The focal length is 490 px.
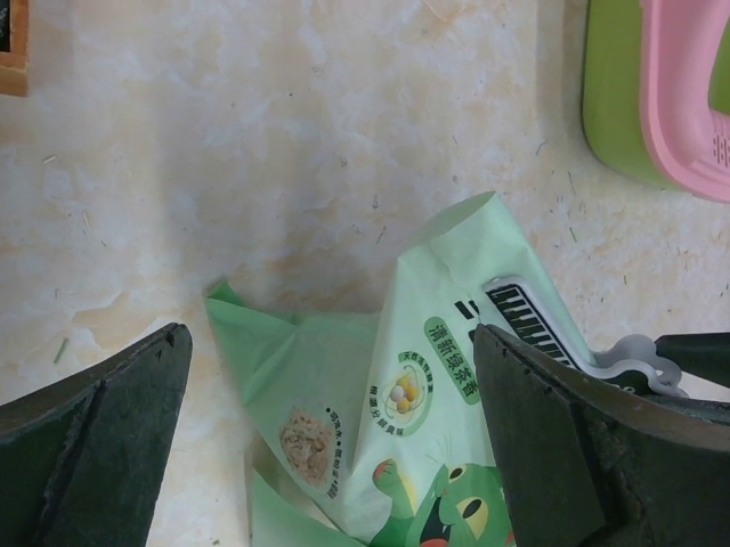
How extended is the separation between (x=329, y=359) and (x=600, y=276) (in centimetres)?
37.0

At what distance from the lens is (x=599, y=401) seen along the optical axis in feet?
0.298

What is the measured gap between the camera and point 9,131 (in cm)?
23.1

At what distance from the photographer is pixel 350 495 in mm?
228

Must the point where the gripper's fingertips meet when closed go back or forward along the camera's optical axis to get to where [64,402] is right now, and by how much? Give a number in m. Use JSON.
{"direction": "back", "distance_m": 0.066}

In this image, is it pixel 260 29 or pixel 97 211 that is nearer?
pixel 97 211

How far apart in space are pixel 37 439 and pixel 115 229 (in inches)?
8.53

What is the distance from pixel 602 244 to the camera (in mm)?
516

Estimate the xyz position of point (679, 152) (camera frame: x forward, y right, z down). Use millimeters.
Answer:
(405, 248, -96)

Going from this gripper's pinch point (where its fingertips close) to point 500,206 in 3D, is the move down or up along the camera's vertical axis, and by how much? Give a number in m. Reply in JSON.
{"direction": "up", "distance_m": 0.046}

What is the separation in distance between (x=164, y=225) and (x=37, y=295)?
75 millimetres

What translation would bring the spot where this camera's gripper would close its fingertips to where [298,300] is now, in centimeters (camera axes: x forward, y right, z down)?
(17.9, -3.4, -0.1)

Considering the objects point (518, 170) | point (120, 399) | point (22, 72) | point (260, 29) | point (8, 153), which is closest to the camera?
point (120, 399)

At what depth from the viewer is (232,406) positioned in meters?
0.307

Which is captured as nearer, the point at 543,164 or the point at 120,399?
the point at 120,399

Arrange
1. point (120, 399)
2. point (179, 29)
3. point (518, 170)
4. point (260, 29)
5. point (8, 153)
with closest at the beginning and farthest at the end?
point (120, 399) → point (8, 153) → point (179, 29) → point (260, 29) → point (518, 170)

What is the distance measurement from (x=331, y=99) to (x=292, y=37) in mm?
46

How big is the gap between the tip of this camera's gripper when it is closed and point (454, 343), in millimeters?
108

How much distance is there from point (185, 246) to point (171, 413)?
17.1 cm

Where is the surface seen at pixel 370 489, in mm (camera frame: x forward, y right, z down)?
(231, 2, 101)

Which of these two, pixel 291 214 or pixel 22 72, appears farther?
pixel 291 214

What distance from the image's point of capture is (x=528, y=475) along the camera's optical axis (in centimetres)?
11.1

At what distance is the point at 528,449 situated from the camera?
111mm

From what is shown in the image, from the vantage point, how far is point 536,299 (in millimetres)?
208

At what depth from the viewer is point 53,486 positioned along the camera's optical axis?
7.4 cm

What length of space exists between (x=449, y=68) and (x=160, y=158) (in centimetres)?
23.4

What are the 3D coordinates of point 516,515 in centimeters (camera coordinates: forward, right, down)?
(11.9, 3.6, 5.7)
